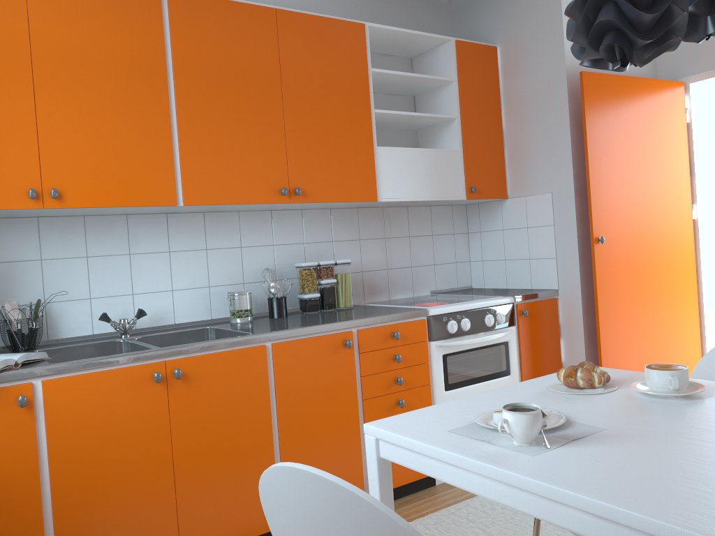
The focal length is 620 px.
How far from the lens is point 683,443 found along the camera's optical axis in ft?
3.74

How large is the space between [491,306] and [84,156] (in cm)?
206

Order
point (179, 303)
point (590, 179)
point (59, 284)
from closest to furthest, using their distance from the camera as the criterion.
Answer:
point (59, 284) < point (179, 303) < point (590, 179)

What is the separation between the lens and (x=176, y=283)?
2979 millimetres

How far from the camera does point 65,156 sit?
2386 mm

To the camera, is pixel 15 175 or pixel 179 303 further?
pixel 179 303

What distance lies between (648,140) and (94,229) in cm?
300

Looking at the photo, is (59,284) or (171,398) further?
(59,284)

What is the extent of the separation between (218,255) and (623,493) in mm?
2424

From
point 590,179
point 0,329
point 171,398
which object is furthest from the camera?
point 590,179

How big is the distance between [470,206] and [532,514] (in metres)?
3.13

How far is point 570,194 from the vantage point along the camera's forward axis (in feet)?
11.2

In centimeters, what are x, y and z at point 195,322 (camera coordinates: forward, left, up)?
(302, 70, -30)

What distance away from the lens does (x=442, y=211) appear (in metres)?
3.94

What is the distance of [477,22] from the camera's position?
12.7ft

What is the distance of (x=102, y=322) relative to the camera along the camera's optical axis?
110 inches

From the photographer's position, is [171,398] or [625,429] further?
[171,398]

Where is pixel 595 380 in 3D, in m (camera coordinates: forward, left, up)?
(1.56, -0.65, -0.30)

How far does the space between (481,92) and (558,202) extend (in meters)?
0.79

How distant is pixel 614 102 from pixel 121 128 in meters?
2.56

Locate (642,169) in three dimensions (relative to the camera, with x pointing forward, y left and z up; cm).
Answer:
(349, -171, 51)

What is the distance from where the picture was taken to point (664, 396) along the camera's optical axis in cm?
146

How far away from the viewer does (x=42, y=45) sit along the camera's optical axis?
2.35 m
